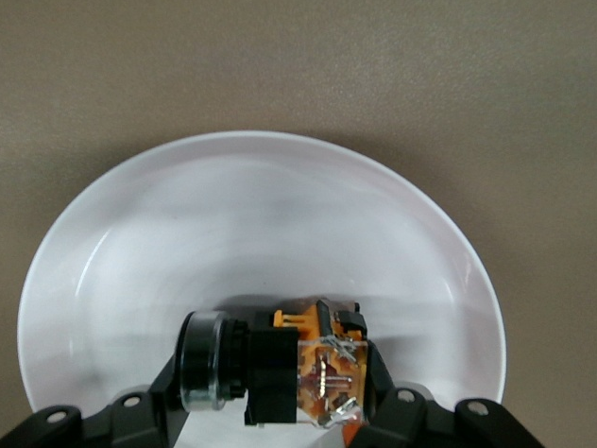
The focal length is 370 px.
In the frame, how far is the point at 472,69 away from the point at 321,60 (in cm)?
5.5

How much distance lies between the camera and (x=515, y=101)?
132 mm

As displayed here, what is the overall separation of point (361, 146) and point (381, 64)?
0.097 ft

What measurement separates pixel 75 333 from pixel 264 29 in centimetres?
14.3

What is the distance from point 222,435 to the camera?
0.169 metres

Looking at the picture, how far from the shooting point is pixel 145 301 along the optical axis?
15.3 cm

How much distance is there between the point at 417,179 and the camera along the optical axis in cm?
14.1

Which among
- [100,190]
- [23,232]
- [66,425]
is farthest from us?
[23,232]

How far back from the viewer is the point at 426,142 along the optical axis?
0.450 feet

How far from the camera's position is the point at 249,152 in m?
0.133

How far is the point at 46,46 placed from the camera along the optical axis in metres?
0.134

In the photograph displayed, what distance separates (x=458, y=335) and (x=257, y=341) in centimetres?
8.3

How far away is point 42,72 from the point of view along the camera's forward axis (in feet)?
0.447

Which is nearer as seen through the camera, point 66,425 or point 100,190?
point 66,425

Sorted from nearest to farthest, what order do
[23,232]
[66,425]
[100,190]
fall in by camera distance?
1. [66,425]
2. [100,190]
3. [23,232]

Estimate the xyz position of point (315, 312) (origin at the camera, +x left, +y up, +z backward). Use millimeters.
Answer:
(-7, -35, -146)

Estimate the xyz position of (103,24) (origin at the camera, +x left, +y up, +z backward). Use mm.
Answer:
(70, 72, -131)

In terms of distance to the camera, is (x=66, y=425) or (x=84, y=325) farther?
(x=84, y=325)

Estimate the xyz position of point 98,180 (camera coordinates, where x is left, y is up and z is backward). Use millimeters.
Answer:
(68, 15, -124)

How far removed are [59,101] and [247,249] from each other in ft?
0.298

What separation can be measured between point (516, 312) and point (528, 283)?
0.014m

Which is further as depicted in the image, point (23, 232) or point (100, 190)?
point (23, 232)

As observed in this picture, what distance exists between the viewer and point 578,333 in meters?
0.154
